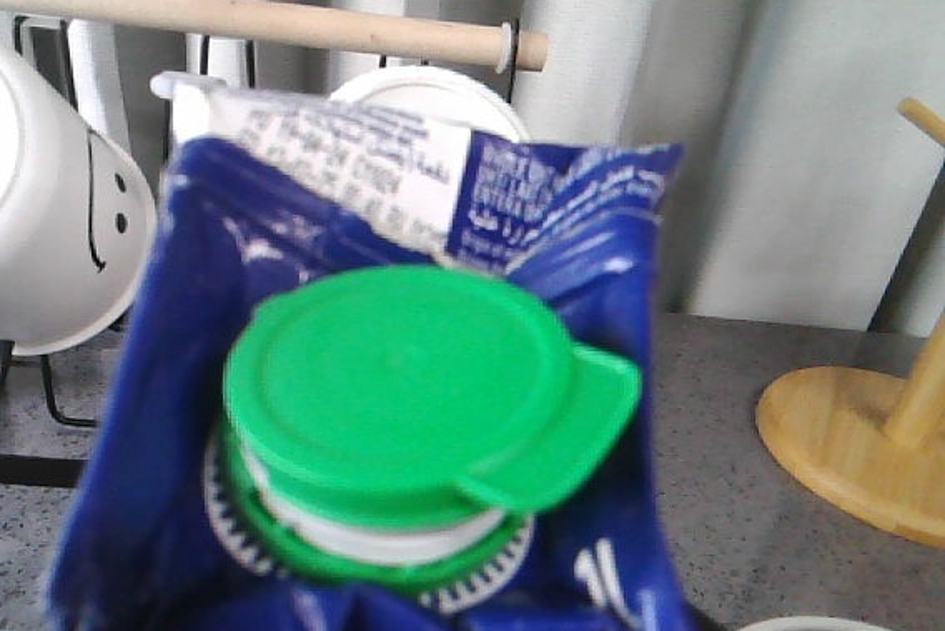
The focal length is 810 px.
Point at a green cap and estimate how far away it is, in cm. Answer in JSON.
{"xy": [403, 395], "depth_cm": 6.5}
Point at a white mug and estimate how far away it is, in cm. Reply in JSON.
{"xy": [19, 218], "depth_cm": 23.4}
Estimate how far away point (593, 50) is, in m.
0.387
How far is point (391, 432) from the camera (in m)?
0.063
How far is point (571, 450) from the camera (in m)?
0.063
